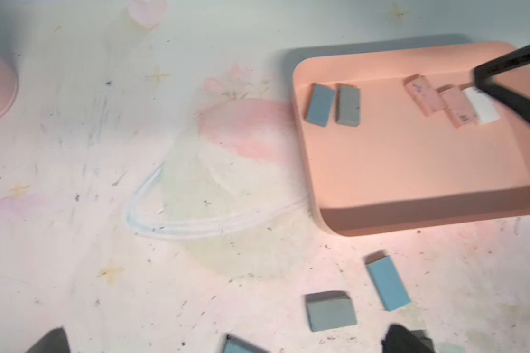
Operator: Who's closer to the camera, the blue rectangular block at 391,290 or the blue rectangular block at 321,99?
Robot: The blue rectangular block at 391,290.
